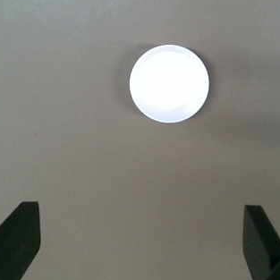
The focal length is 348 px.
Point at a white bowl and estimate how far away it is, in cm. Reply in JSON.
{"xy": [169, 84], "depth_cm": 56.3}
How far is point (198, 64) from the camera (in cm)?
55.3
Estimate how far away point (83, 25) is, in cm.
55.7
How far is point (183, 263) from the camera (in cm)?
62.6
